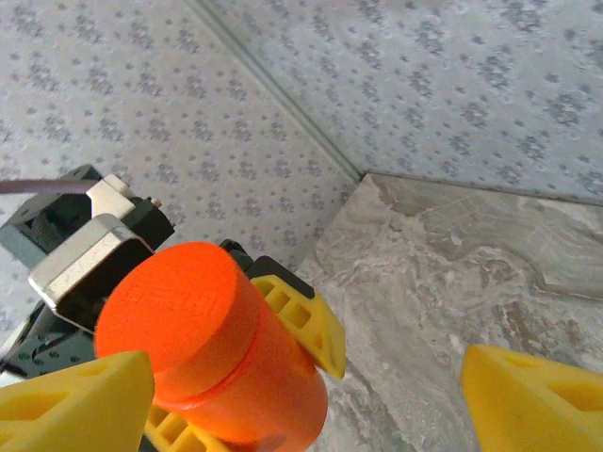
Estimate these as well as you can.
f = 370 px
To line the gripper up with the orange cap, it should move 4 cm to the left and 0 cm up.
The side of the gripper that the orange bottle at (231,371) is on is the left.
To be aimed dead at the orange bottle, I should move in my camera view down.
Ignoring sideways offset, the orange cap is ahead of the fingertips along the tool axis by 2 cm.
